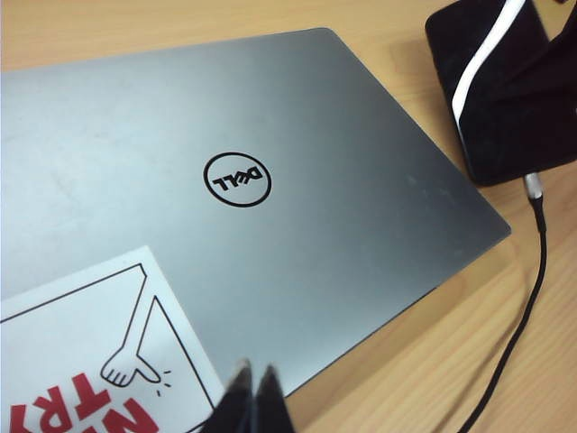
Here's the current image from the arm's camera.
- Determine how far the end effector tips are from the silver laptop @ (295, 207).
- I'd put it at 6.1 inches.
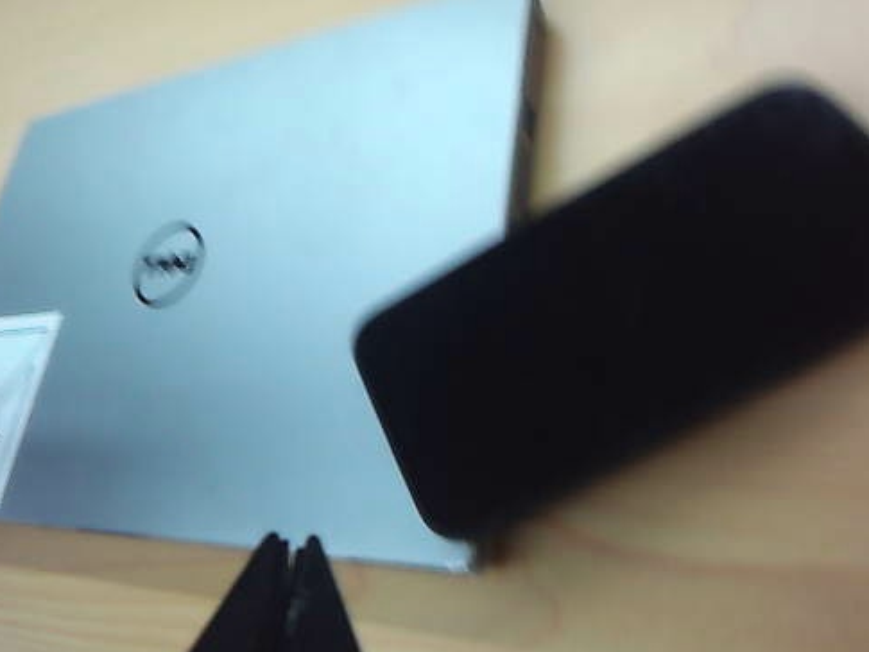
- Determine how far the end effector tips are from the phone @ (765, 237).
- I'd put it at 7.4 inches.
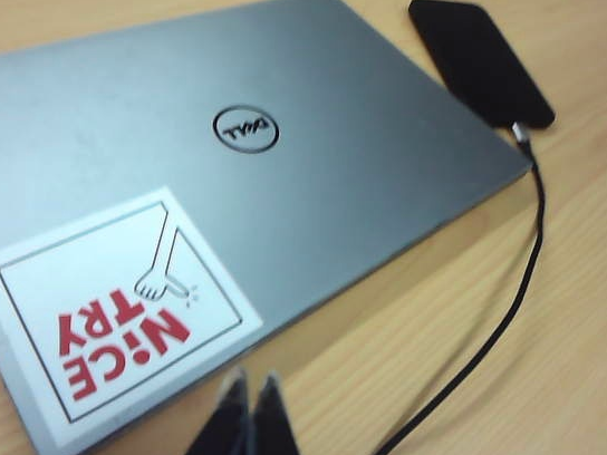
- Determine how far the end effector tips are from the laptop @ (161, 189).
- I'd put it at 7.3 inches.
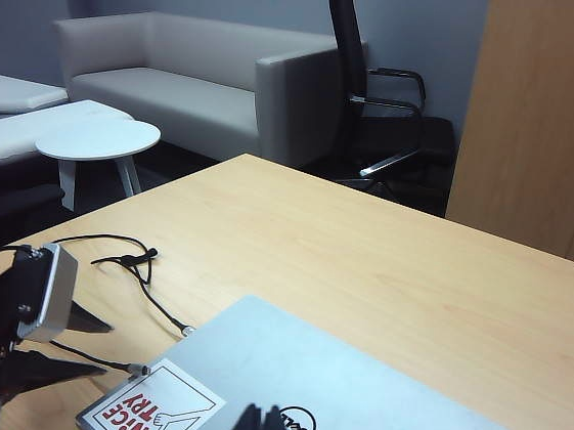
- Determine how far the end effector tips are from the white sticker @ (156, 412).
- I'd put it at 14.6 inches.
